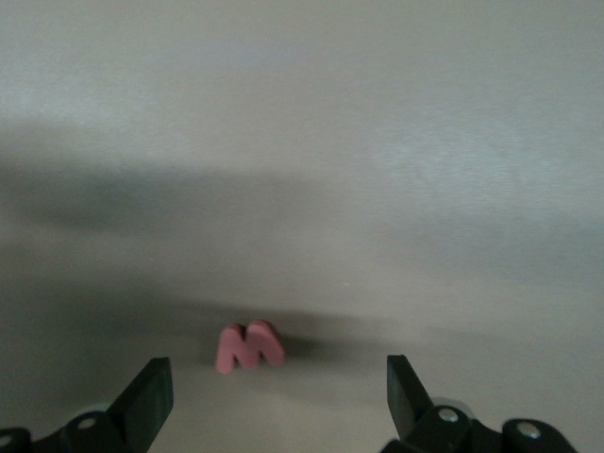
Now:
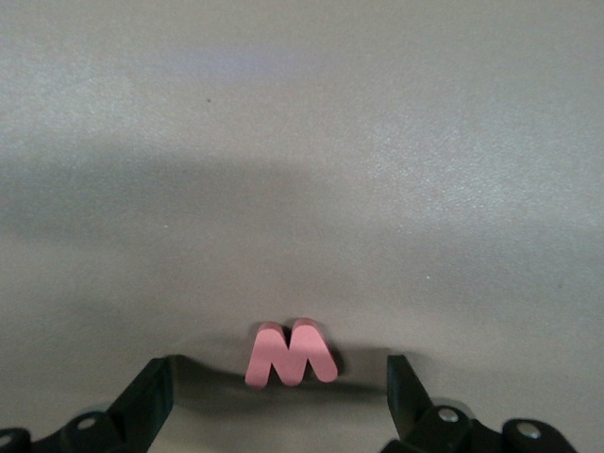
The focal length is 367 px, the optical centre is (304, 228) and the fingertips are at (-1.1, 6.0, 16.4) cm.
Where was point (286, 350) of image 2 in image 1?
[243, 344]
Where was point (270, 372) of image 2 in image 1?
[233, 360]
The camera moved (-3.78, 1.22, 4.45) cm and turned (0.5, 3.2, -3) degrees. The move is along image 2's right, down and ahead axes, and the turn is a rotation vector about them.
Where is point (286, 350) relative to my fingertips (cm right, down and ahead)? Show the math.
In image 1: (243, 344)
Lens distortion: small
Corrected for the turn = (243, 344) rotated by (-0.5, -3.2, 3) degrees = (215, 345)
Disparity in x = 215 - 286 = -71 px
Pixels from centre = 215 - 304 = -89 px
Depth = (focal length * move right - pixels from centre * move ahead) / disparity = (367 * (-3.78) - (-89) * 4.45) / (-71) = (-1387.26 - (-396.05)) / (-71) = -991.21 / (-71) = 14.0 cm
Right of the camera = (x - centre x) * depth / focal length = (286 - 304) * 14.0 / 367 = -0.7 cm
Down from the camera = (y - centre y) * depth / focal length = (350 - 228) * 14.0 / 367 = 4.7 cm
From the fingertips = (right, down, depth) - fingertips = (-0.7, 4.7, 14.0) - (-1.1, 6.0, 16.4) = (0.4, -1.3, -2.4) cm
Between the fingers? maybe
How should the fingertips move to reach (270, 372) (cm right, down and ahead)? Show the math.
In image 1: (233, 360)
Lens distortion: small
Corrected for the turn = (233, 360) rotated by (-0.5, -3.2, 3) degrees = (204, 361)
Disparity in x = 204 - 270 = -66 px
Pixels from centre = 204 - 304 = -100 px
Depth = (focal length * move right - pixels from centre * move ahead) / disparity = (367 * (-3.78) - (-100) * 4.45) / (-66) = (-1387.26 - (-445)) / (-66) = -942.26 / (-66) = 14.3 cm
Right of the camera = (x - centre x) * depth / focal length = (270 - 304) * 14.3 / 367 = -1.3 cm
Down from the camera = (y - centre y) * depth / focal length = (372 - 228) * 14.3 / 367 = 5.6 cm
From the fingertips = (right, down, depth) - fingertips = (-1.3, 5.6, 14.3) - (-1.1, 6.0, 16.4) = (-0.2, -0.4, -2.1) cm
Between the fingers? yes
